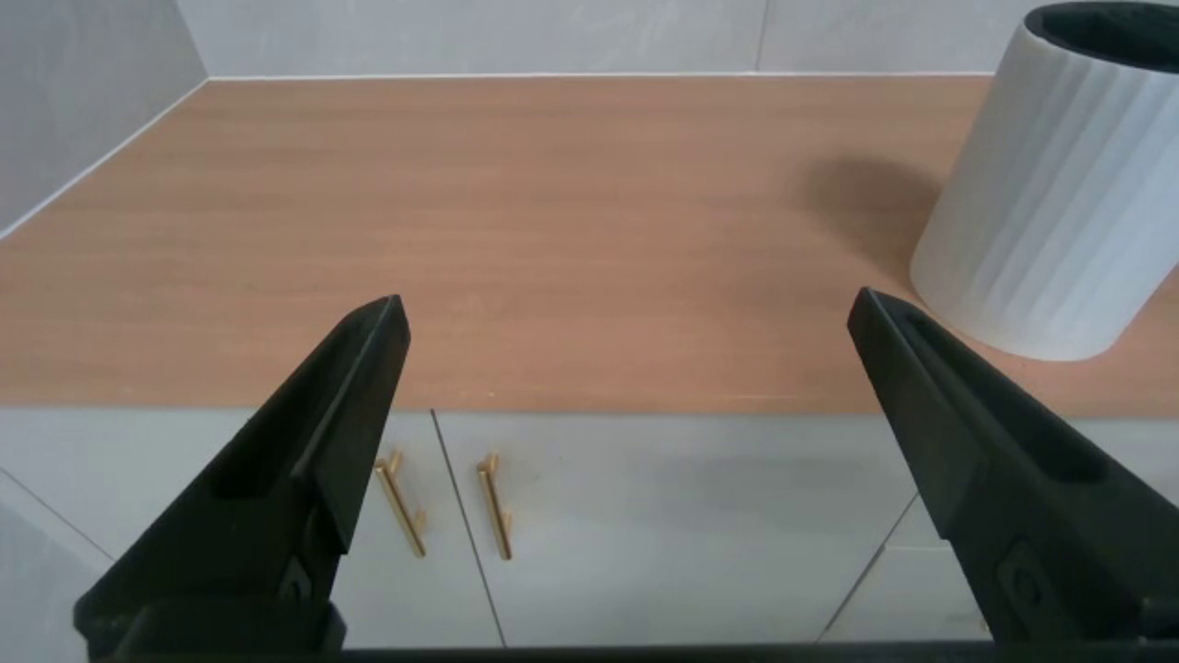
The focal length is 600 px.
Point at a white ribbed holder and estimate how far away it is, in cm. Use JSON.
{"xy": [1045, 256], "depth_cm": 39.1}
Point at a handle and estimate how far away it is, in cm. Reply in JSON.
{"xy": [501, 518], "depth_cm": 53.2}
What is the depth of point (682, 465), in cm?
47.8
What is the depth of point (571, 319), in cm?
47.6
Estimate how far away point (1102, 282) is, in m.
0.387
